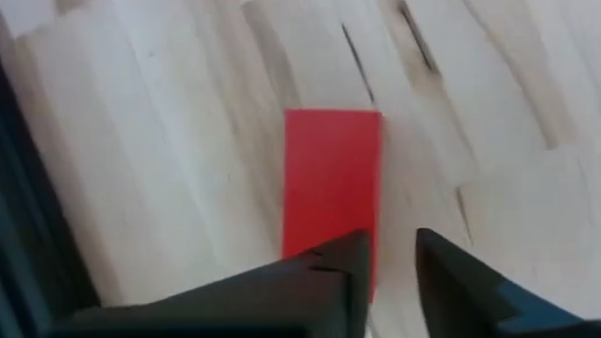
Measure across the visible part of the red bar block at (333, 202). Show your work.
Physical span ≈ 2.6 cm
Endpoints: (284, 201), (379, 204)
Span in the image = sqrt((379 - 284)^2 + (204 - 201)^2) = 95 px
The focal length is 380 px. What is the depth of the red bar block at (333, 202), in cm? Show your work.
Depth = focal length * physical span / span in the image = 380 * 2.6 / 95 = 10.4 cm
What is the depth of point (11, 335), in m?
0.13
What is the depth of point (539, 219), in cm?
12.5
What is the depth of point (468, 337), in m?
0.07
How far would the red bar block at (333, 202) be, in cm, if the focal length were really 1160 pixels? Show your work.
Depth = focal length * physical span / span in the image = 1160 * 2.6 / 95 = 31.7 cm
